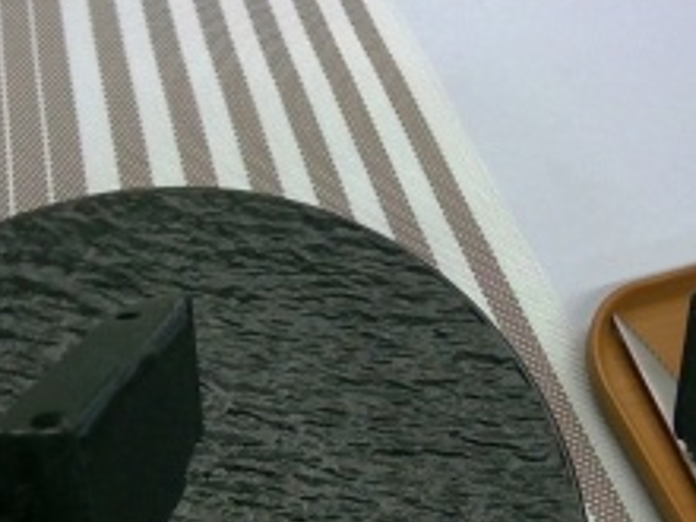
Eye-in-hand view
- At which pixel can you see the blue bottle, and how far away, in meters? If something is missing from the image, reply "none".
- none
- Give the pixel coordinates of the striped placemat. If something is missing from the image, reply "none".
- <30, 49>
